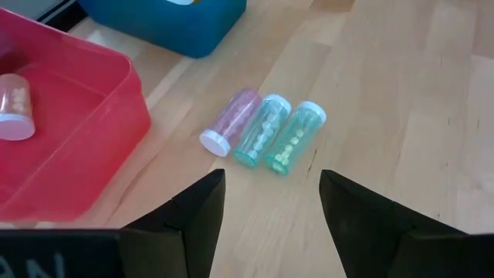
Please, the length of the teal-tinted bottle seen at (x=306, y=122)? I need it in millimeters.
67 millimeters

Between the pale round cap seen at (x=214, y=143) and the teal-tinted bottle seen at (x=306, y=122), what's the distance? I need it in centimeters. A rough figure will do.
8 centimeters

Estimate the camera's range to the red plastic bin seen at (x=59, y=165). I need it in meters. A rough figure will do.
0.15 meters

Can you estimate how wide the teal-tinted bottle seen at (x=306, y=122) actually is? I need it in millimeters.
24 millimeters

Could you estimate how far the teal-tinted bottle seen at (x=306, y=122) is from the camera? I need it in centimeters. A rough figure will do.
21 centimeters

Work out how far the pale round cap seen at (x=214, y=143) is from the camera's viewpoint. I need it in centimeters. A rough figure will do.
20 centimeters

